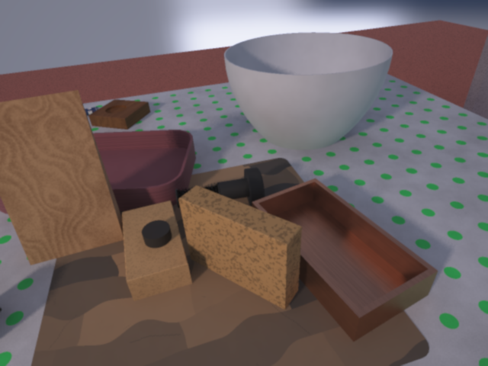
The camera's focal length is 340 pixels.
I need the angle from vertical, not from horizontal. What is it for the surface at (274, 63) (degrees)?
15

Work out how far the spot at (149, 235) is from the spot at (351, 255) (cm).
16.6

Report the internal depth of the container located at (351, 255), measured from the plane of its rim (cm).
2.3

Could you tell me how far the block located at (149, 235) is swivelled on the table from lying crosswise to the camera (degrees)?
71

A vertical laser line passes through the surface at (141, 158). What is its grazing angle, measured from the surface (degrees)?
90

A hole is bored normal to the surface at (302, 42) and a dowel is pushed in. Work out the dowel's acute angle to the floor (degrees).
4

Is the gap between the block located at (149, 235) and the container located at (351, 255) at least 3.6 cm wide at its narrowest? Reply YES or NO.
YES

